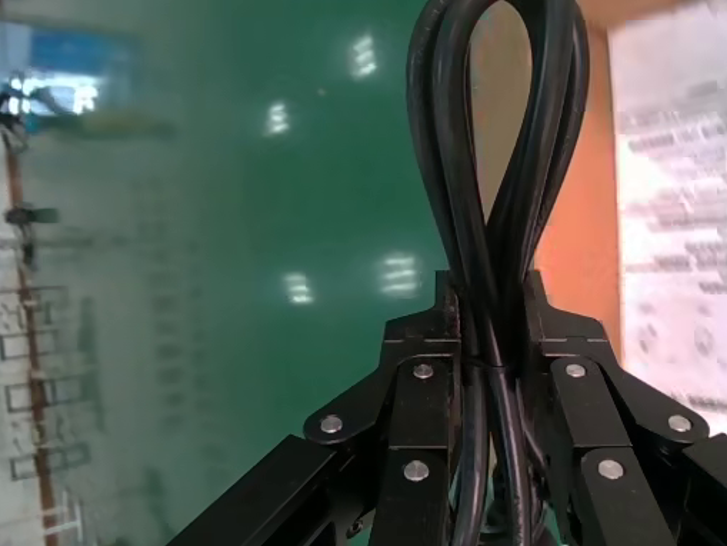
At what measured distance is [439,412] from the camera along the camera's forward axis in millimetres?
108

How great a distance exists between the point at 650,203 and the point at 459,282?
180 mm

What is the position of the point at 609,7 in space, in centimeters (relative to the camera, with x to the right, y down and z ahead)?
(11.5, -12.5, 27.9)

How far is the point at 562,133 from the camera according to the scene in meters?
0.136

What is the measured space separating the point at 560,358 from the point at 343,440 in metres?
0.047

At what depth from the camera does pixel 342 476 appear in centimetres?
10.4

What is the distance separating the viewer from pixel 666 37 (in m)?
0.266

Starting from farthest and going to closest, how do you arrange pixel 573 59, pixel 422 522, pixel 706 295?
pixel 706 295 → pixel 573 59 → pixel 422 522

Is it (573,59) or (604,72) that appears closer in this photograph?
(573,59)

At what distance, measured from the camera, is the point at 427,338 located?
0.446 feet

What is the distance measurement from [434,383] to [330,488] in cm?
2.8

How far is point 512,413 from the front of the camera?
0.464 feet

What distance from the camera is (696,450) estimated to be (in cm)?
9.3

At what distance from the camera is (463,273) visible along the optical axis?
0.144 meters

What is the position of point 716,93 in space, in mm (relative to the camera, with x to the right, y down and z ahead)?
(152, -78, 250)

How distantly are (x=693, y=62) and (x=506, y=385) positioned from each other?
0.654 feet

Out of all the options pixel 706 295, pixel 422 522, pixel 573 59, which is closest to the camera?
pixel 422 522

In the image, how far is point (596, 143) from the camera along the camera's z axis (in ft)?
0.987

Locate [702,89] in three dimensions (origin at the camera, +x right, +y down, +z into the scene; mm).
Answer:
(148, -81, 255)

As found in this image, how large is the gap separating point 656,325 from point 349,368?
11.51 inches

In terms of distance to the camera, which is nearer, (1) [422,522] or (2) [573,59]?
(1) [422,522]

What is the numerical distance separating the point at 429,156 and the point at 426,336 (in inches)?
1.60
